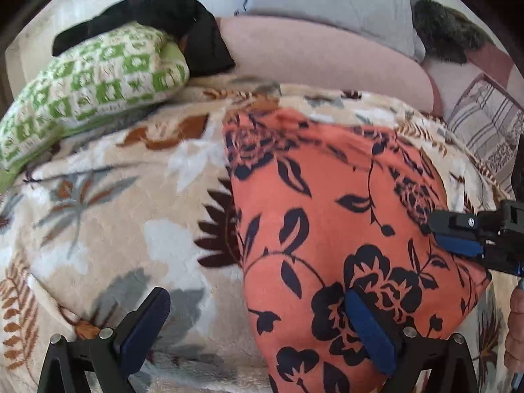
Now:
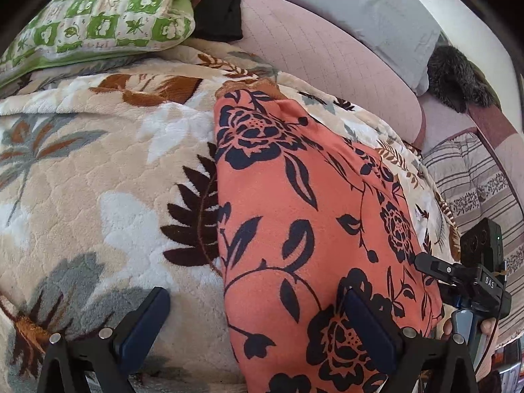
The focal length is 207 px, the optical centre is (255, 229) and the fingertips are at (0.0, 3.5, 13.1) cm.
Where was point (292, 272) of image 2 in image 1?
[290, 254]
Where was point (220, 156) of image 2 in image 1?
[231, 174]
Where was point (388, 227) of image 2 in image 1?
[405, 201]
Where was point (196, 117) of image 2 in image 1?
[212, 147]
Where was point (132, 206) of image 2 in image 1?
[169, 228]
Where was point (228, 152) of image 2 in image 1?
[236, 169]
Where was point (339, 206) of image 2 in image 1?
[338, 189]
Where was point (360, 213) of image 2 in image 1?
[369, 191]
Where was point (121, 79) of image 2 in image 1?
[141, 131]
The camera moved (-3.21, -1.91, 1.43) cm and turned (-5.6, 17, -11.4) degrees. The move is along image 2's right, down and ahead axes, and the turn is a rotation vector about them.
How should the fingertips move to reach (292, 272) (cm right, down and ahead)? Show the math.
Match in image 1: (290, 254)
Lens distortion: small
With the camera's turn undone = (290, 254) rotated by (5.6, -17, 11.4) degrees = (225, 234)
Shift in x = 225 - 292 = -67 px
Pixels from centre = 225 - 255 = -30 px
Depth = (focal length * move right - pixels from centre * move ahead) / shift = (207 * (-3.21) - (-30) * 1.43) / (-67) = (-664.47 - (-42.9)) / (-67) = -621.57 / (-67) = 9.3 cm
Right of the camera = (x - centre x) * depth / focal length = (292 - 255) * 9.3 / 207 = 1.7 cm
Down from the camera = (y - centre y) * depth / focal length = (272 - 229) * 9.3 / 207 = 1.9 cm
Offset = (right, down, depth) - fingertips = (1.7, 1.9, 9.3) - (0.0, 3.5, 13.1) = (1.7, -1.6, -3.8) cm
Would closing now pinch that exact spot? no
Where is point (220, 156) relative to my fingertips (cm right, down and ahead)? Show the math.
Match in image 1: (231, 174)
Lens distortion: small
With the camera's turn undone = (231, 174) rotated by (5.6, -17, 11.4) degrees = (178, 136)
Shift in x = 178 - 220 = -42 px
Pixels from centre = 178 - 255 = -77 px
Depth = (focal length * move right - pixels from centre * move ahead) / shift = (207 * (-3.21) - (-77) * 1.43) / (-42) = (-664.47 - (-110.11)) / (-42) = -554.36 / (-42) = 13.2 cm
Right of the camera: about -2.3 cm
Down from the camera: about -4.9 cm
Offset = (right, down, depth) - fingertips = (-2.3, -4.9, 13.2) - (0.0, 3.5, 13.1) = (-2.3, -8.4, 0.1) cm
Would closing now pinch that exact spot? no
